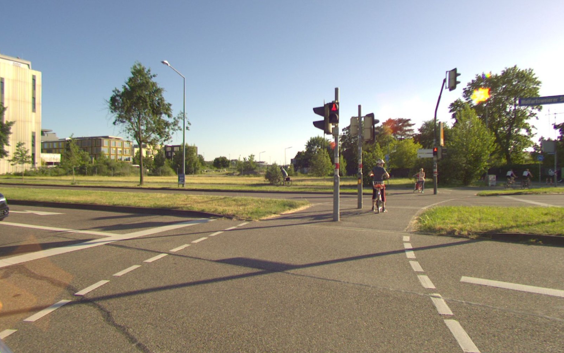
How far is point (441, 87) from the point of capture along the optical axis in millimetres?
18106

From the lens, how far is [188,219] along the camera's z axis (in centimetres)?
1012

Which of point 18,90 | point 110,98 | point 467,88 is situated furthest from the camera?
point 18,90

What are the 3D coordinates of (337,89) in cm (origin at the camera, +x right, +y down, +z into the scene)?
(147, -227, 941)

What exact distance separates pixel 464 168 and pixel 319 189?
46.4 feet

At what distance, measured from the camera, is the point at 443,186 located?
31.0 metres

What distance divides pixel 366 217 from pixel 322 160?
55.3 meters

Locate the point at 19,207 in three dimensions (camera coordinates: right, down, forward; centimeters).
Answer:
(-1049, 121, 1374)

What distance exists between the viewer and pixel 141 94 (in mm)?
30035

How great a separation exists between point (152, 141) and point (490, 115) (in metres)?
58.5

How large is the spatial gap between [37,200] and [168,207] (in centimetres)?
725

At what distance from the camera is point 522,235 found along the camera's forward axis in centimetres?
681

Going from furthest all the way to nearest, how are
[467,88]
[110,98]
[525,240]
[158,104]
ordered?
[467,88] → [158,104] → [110,98] → [525,240]

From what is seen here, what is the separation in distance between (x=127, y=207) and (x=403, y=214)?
351 inches

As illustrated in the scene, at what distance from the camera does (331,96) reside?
9173 mm

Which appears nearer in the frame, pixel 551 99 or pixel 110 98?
pixel 551 99

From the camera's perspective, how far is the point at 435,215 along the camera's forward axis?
978 cm

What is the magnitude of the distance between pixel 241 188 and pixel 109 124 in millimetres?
15125

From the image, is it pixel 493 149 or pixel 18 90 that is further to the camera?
pixel 18 90

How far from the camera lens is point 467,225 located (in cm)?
784

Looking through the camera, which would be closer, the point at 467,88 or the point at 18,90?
the point at 467,88

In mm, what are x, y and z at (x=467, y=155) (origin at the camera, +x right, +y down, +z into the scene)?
(17314, -1914, 33464)

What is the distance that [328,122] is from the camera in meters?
9.34
